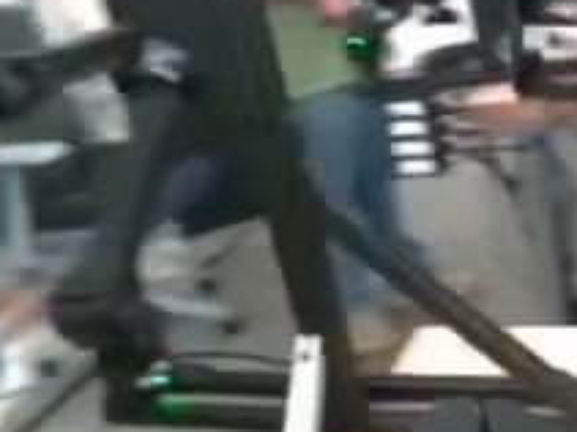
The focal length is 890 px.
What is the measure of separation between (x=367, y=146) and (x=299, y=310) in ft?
3.971

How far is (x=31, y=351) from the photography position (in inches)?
120.93

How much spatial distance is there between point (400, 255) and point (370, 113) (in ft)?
4.038

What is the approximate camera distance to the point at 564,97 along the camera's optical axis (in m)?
0.403

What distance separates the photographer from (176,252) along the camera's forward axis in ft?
11.328

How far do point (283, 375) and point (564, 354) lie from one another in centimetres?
27.7

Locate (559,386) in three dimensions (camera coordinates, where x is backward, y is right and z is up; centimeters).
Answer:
(-67.9, 21.5, -13.5)

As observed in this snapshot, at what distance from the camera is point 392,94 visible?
6.201 feet

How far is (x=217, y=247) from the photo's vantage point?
369.0cm

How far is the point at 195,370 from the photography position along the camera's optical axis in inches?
37.03

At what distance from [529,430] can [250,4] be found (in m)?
0.604

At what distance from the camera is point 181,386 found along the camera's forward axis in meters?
0.923

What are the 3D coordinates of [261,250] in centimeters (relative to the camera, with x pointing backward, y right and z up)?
(-355.2, -9.5, -14.0)

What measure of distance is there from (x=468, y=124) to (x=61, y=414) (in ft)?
5.348

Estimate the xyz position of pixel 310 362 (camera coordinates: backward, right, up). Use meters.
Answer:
(-0.749, 0.020, -0.124)

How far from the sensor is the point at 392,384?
2.668ft

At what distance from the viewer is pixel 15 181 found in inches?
102.97
